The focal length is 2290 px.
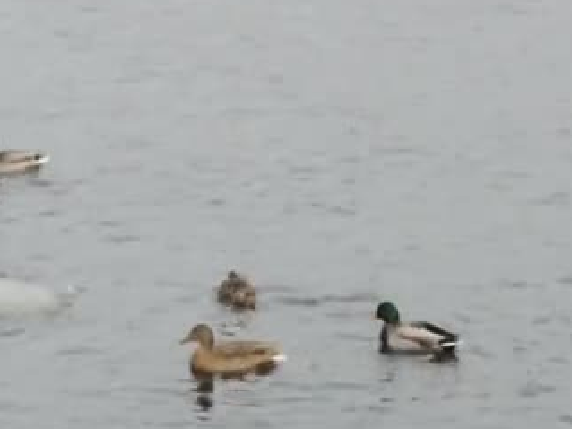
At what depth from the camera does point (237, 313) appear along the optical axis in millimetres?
25721

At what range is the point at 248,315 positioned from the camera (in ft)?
84.3

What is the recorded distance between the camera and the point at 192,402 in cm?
2313

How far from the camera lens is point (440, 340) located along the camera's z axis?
24086 millimetres

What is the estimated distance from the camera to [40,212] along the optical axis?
3035cm

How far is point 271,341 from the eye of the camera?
2453cm

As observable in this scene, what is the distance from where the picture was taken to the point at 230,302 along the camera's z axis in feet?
84.6
